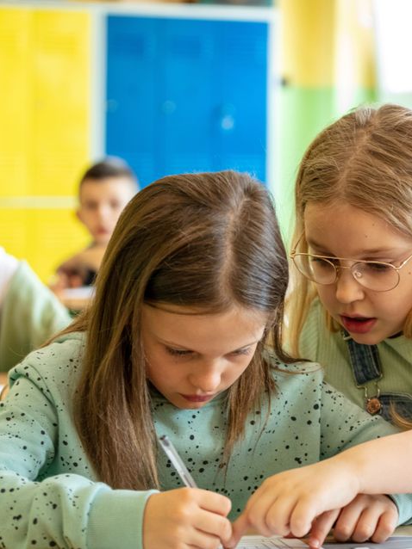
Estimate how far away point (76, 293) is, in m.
3.650
